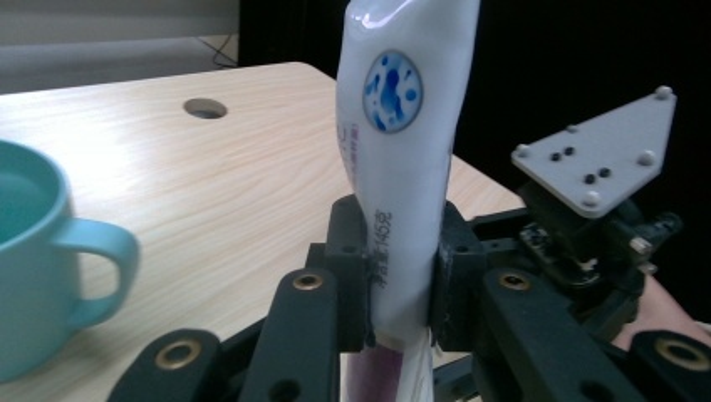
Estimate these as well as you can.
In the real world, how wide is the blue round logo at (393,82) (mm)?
11 mm

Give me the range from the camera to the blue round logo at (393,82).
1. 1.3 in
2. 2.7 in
2. 2.7 in

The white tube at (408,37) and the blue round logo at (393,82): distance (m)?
0.008 m

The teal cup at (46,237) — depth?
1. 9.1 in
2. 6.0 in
2. 6.0 in

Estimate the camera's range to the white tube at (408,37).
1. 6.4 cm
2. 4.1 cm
1. 6.4 cm

